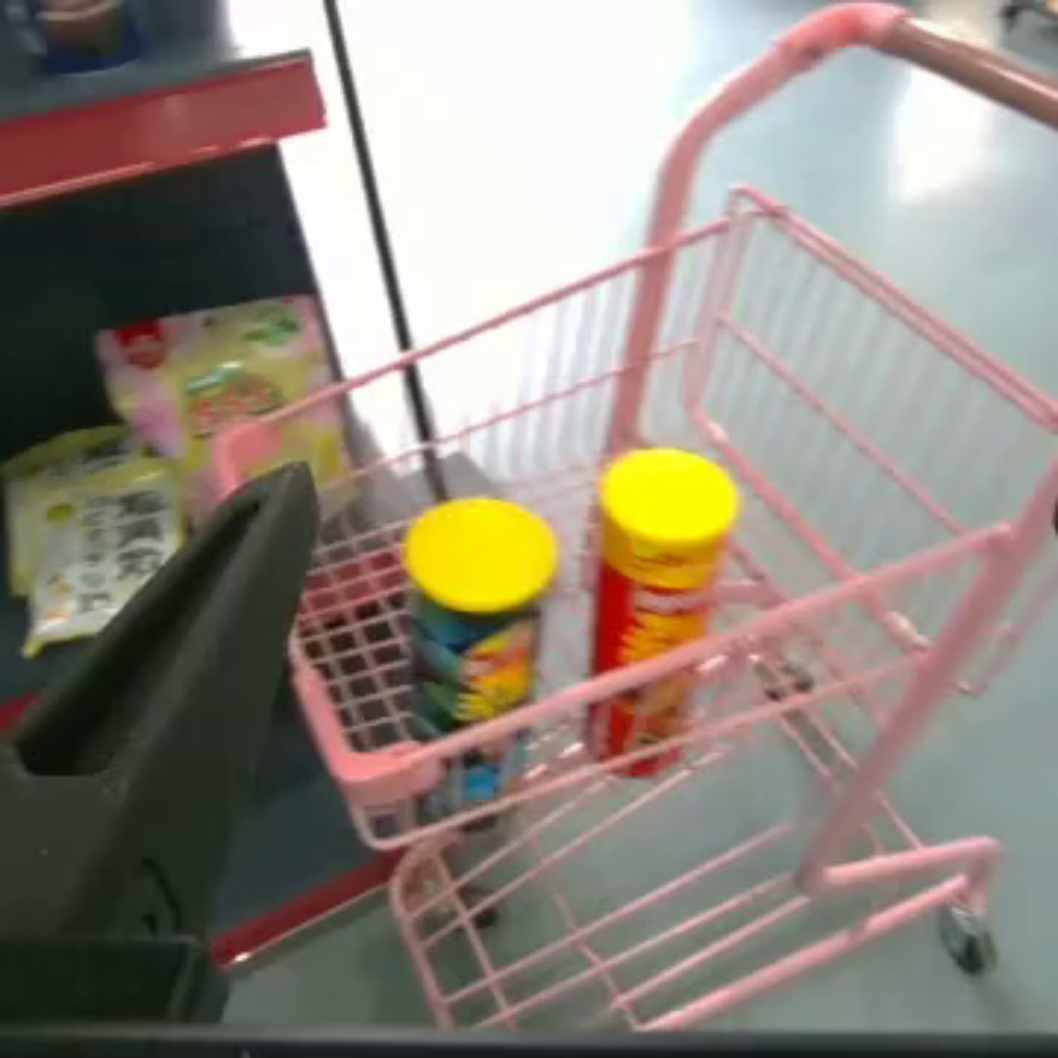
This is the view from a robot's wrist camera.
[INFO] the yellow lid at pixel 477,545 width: 0.07 m.
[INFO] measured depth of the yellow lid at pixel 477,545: 0.44 m.
